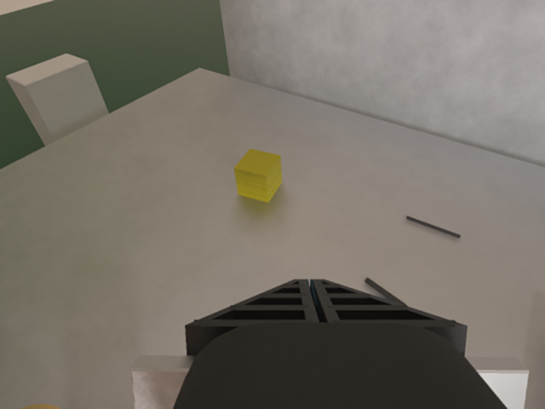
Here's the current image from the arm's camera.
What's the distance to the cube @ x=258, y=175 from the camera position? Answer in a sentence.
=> The distance from the camera to the cube @ x=258, y=175 comes out to 44 cm.
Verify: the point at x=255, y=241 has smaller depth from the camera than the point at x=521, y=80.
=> yep
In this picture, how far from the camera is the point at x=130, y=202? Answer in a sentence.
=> In camera coordinates, the point at x=130, y=202 has a depth of 48 cm.
